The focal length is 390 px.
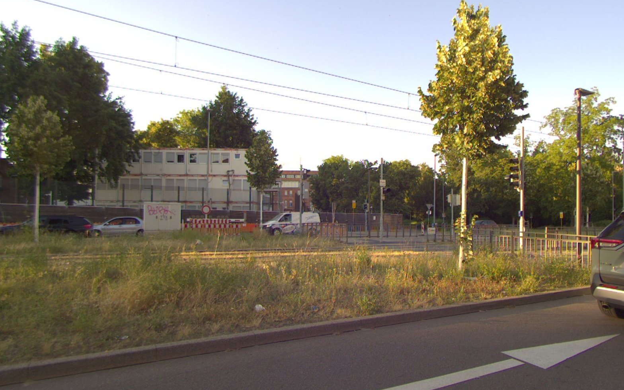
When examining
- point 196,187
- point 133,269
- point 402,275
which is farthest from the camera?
point 196,187

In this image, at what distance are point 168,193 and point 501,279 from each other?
134 ft

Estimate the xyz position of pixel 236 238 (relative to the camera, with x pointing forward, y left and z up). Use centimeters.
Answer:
(1931, 371, -208)

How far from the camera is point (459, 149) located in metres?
8.93

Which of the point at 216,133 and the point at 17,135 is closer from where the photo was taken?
the point at 17,135

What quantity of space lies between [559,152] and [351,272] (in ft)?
214

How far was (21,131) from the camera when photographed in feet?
53.2

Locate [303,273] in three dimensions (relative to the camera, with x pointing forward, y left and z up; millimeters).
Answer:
(7693, 155, -1482)

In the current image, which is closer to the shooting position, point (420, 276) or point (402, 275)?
point (402, 275)

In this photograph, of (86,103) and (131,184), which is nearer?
(86,103)

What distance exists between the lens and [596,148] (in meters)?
65.6

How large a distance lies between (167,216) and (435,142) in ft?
65.8

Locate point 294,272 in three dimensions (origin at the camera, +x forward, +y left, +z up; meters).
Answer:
(7.73, 0.35, -1.49)

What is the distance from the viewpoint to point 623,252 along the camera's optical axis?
4.82 meters

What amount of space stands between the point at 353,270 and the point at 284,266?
5.48 ft

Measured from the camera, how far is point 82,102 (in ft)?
114

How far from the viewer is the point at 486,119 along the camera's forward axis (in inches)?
359

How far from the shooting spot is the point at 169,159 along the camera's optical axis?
4369cm

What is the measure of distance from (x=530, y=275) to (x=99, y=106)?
116 feet

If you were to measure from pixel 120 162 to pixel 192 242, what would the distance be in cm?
2498

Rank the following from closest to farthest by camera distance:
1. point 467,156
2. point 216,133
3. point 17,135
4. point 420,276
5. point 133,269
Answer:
1. point 133,269
2. point 420,276
3. point 467,156
4. point 17,135
5. point 216,133

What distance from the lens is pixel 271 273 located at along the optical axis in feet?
25.8

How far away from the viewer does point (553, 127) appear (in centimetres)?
6871
